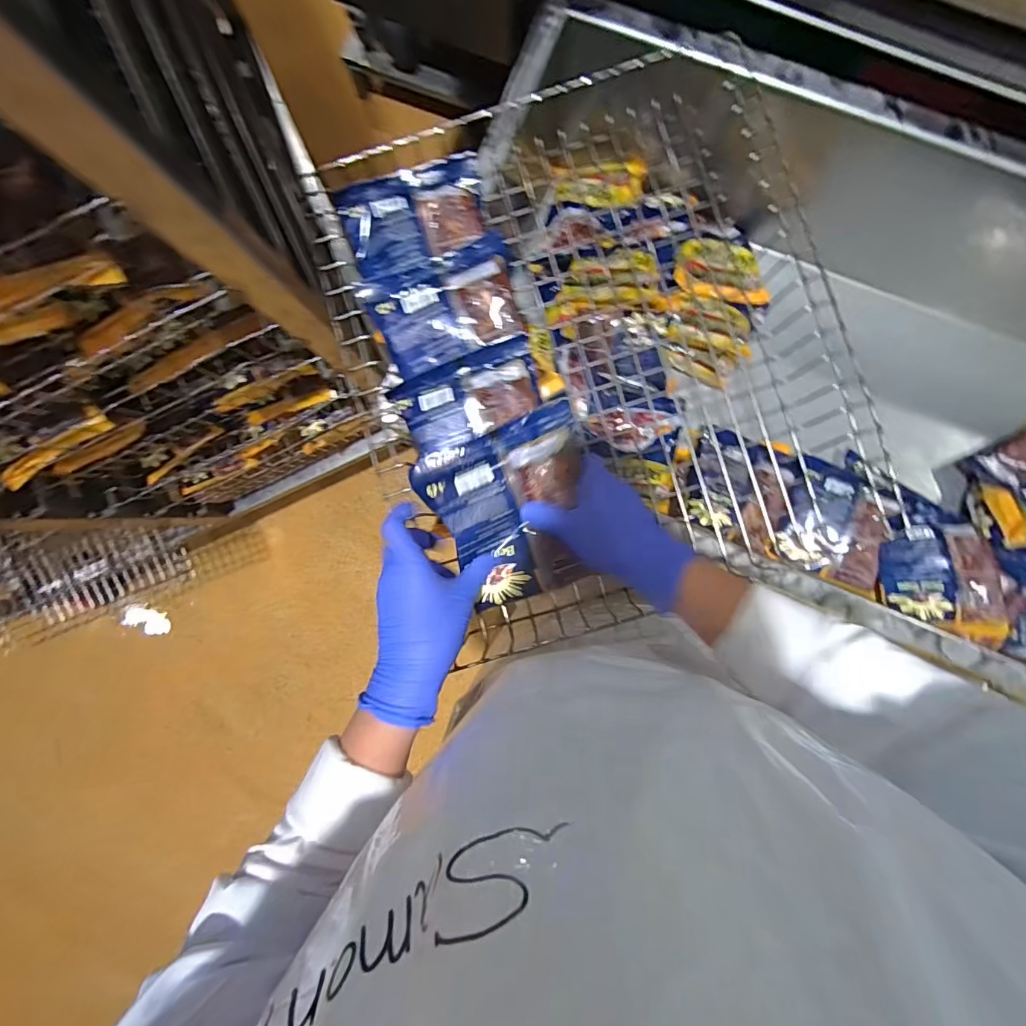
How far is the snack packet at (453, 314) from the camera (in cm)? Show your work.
Edges: (364, 310), (508, 252)
Physical size ≈ 15.0 cm
Size in pixels = √((508 - 364)² + (310 - 252)²) = 155 px
Focal length ≈ 470 px
Distance from the camera = focal length · physical size / size in pixels = 470 · 15.0 / 155 = 45.5 cm
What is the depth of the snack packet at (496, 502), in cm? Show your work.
Edges: (412, 488), (573, 415)
Physical size ≈ 14.7 cm
Size in pixels = √((573 - 412)² + (488 - 415)²) = 177 px
Distance from the camera = focal length · physical size / size in pixels = 470 · 14.7 / 177 = 39.0 cm
